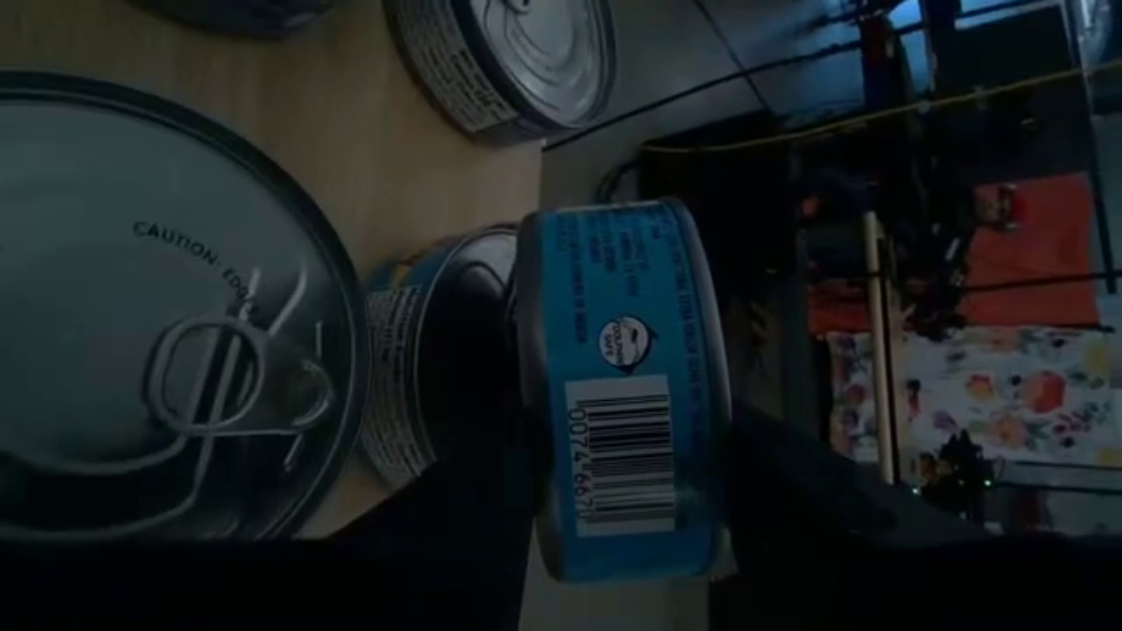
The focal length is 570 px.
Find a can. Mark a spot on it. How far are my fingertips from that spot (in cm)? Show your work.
Where the fingertips would meet: at (620, 414), depth ≈ 10.9 cm
Can: at (621, 347), depth ≈ 9.5 cm
Ahead = object depth − fingertip depth = 9.5 − 10.9 = -1.4 cm
Right of the fingertips ≈ -0.1 cm
Down from the fingertips ≈ -1.3 cm
Total distance = √(ahead² + right² + down²) = √((-1.4)² + (-0.1)² + (-1.3)²) = 1.9 cm
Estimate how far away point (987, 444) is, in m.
2.772
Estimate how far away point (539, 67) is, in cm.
18.0
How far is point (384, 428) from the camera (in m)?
0.144
